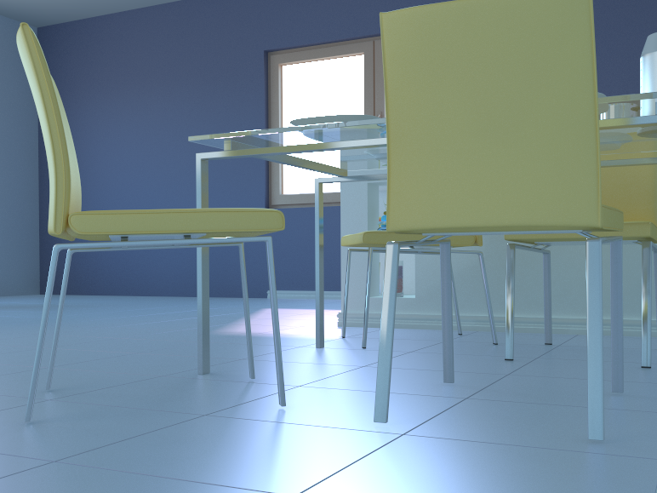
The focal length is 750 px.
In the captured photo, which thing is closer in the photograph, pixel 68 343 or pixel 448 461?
pixel 448 461

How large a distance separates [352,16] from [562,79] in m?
4.79

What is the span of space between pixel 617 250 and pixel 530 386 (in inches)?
14.1

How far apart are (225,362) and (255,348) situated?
339 millimetres

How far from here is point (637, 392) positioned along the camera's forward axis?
1.56 meters

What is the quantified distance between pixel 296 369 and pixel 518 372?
570mm

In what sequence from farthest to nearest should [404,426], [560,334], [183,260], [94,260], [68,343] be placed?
[94,260] → [183,260] → [560,334] → [68,343] → [404,426]

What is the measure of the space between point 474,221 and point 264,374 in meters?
0.84

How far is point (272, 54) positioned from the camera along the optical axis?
241 inches

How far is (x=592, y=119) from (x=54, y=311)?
4008mm

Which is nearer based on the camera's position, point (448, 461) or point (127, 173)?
point (448, 461)

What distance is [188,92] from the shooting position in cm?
642

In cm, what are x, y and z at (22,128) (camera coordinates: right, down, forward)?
(-280, -108, 705)

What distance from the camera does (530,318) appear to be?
2.91 meters

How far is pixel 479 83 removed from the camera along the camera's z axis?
1.22 meters

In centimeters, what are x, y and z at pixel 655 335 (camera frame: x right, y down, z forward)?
(119, 32, 270)

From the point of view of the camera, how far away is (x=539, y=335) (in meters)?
2.83

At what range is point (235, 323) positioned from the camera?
3483 mm

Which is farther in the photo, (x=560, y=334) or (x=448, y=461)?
(x=560, y=334)

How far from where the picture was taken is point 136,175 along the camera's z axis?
6664 millimetres

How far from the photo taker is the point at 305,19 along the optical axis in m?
5.93

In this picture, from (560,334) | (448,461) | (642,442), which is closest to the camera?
(448,461)

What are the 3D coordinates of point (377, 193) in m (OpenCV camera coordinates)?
(0.22, -0.23, 3.35)
